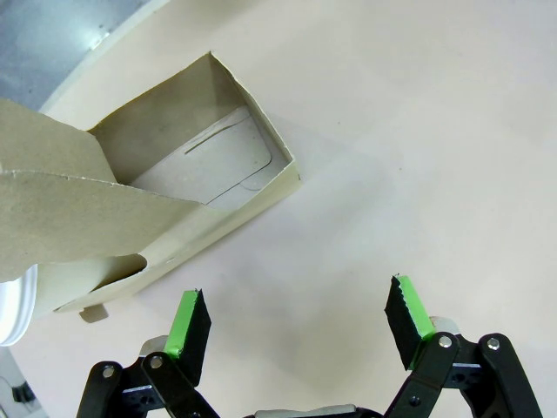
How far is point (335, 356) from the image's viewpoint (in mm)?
228

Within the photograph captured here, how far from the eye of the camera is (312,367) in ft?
0.754

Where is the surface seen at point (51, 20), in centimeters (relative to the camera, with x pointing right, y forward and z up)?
(-150.3, 140.9, 128.1)

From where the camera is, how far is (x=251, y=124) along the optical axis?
0.812ft

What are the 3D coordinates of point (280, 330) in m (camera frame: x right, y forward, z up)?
(0.002, 0.235, -0.091)

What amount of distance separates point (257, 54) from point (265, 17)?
0.139 feet

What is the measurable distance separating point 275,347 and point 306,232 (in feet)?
0.310

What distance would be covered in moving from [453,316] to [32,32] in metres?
2.598

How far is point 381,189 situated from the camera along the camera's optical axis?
231mm

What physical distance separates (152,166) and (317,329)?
0.191 metres

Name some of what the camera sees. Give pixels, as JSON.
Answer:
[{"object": "carrier", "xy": [209, 231]}]

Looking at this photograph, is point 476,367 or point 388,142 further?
point 388,142

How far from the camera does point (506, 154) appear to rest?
21.7cm

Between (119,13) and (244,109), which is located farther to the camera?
(119,13)

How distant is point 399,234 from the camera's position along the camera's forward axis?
22.7cm

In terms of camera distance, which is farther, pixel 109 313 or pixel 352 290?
pixel 109 313

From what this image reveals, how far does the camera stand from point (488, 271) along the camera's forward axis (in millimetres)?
214

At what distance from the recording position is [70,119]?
27.9 cm
